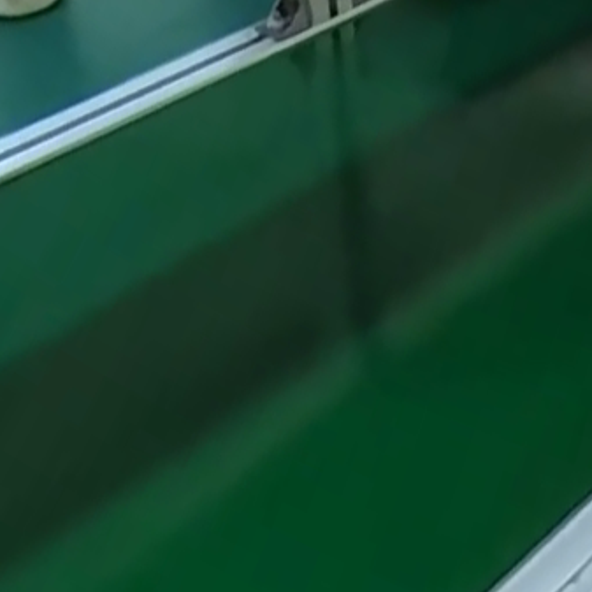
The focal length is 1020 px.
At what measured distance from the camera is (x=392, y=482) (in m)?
0.721

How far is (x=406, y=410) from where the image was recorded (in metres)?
0.699

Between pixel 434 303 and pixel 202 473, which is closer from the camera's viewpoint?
pixel 202 473

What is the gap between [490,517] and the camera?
2.320ft

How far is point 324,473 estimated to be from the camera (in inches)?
28.81

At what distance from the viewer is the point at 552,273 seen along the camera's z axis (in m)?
0.883

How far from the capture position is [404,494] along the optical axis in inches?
28.40

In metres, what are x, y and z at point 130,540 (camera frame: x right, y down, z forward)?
(-0.119, 0.176, 0.771)

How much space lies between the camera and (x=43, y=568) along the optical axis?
0.780 meters

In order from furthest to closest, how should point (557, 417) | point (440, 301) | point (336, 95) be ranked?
1. point (440, 301)
2. point (336, 95)
3. point (557, 417)

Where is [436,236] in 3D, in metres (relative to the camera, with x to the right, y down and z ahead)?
(0.126, -0.054, 0.909)

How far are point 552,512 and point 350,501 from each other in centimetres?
14.1

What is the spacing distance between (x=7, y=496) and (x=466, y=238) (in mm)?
429

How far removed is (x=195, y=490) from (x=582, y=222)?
0.384 metres

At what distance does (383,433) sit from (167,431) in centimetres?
15.7

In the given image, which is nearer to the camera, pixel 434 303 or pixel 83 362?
pixel 83 362

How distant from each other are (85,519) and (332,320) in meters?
0.237

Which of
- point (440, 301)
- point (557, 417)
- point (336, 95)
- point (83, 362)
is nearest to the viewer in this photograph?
point (557, 417)

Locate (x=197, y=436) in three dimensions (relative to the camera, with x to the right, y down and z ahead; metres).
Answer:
(-0.069, 0.099, 0.746)

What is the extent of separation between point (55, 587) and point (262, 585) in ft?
0.499

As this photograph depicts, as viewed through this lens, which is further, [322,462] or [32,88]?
[32,88]

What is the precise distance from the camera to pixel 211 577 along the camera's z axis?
76.4 cm

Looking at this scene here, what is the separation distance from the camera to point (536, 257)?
2.908 ft
